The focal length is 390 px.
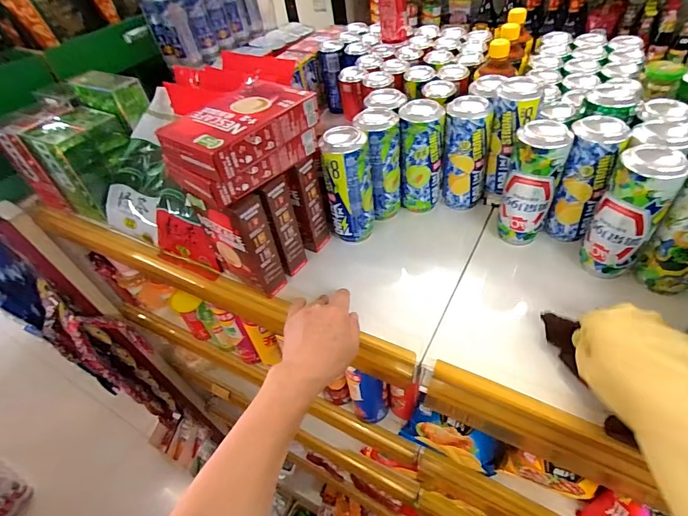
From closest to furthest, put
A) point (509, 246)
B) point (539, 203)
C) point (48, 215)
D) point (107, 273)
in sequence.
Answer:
point (539, 203), point (509, 246), point (48, 215), point (107, 273)

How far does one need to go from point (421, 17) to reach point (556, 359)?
1624mm

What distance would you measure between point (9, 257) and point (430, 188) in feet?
3.275

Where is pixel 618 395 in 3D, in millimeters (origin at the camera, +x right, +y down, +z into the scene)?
(233, 117, 316)

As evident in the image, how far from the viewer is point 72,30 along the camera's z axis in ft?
2.605

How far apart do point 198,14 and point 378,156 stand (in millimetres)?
582

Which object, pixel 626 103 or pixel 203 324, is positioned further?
pixel 203 324

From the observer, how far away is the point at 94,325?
3.089ft

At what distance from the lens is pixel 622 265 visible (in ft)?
1.517

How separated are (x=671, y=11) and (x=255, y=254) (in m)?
1.616

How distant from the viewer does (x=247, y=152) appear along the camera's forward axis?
0.411 m

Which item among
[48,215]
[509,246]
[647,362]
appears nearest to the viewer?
[647,362]

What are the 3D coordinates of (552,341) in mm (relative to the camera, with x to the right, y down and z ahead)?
(239, 95, 431)

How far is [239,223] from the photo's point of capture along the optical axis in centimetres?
45.6

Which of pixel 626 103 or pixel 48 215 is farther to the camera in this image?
pixel 48 215

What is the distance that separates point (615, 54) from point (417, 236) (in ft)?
1.481

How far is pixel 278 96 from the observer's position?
452mm

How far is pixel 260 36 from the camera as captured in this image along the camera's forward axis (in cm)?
95.4

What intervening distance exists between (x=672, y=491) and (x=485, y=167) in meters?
0.446

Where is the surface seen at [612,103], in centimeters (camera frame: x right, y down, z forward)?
(33.8, -19.3, 46.8)

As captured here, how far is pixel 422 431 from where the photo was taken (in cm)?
62.4

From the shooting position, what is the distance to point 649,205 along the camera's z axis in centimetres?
40.1

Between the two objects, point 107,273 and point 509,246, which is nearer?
point 509,246
